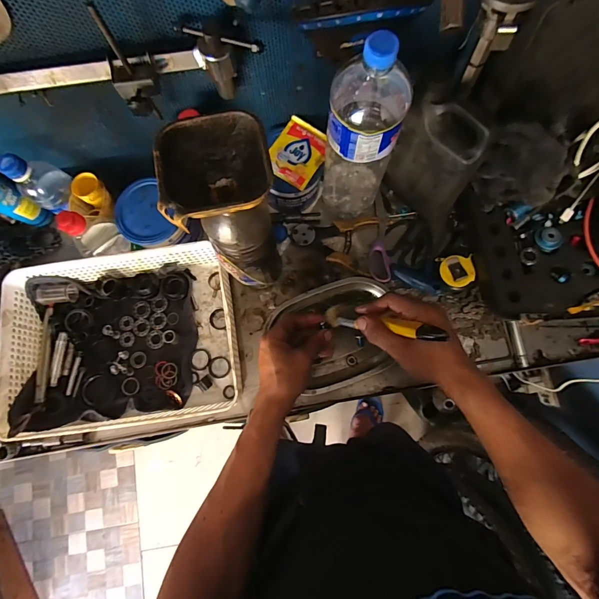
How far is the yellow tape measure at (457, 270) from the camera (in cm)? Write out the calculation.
Edge pixels: (439, 272), (475, 272)
Real span ≈ 5.9 cm
Span in the image = 475 - 439 = 36 px
Focal length ≈ 360 px
Distance = focal length × real span / span in the image = 360 × 5.9 / 36 = 59.0 cm
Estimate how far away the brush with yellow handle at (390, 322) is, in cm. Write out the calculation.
Edge pixels: (325, 315), (447, 333)
Real span ≈ 14.9 cm
Span in the image = √((447 - 325)² + (333 - 315)²) = 123 px
Distance = focal length × real span / span in the image = 360 × 14.9 / 123 = 43.6 cm
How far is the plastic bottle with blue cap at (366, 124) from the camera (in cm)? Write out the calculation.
Edge pixels: (395, 34), (327, 212)
Real span ≈ 25.4 cm
Span in the image = √((395 - 327)² + (212 - 34)²) = 191 px
Distance = focal length × real span / span in the image = 360 × 25.4 / 191 = 47.9 cm
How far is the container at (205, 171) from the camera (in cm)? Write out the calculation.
Edge pixels: (187, 119), (186, 231)
Real span ≈ 10.1 cm
Span in the image = √((187 - 186)² + (231 - 119)²) = 112 px
Distance = focal length × real span / span in the image = 360 × 10.1 / 112 = 32.5 cm
